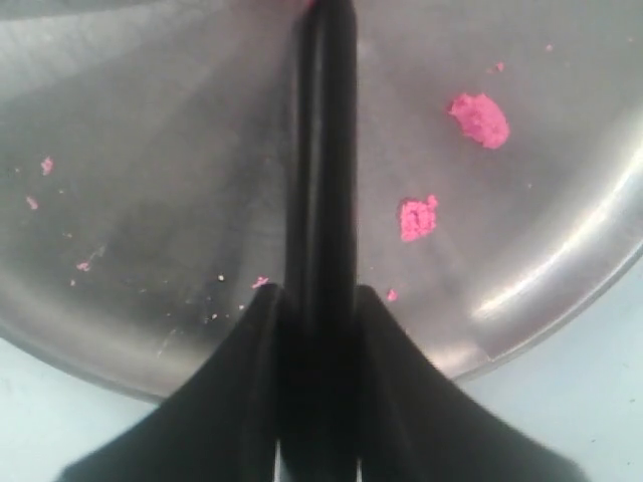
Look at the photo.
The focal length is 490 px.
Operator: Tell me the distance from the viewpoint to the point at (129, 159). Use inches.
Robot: 5.8
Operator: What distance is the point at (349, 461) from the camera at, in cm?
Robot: 10.2
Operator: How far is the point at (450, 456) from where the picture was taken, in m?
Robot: 0.059
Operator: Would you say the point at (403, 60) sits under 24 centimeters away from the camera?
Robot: yes
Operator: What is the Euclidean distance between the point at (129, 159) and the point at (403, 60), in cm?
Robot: 8.5
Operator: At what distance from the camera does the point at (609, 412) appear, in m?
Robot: 0.177
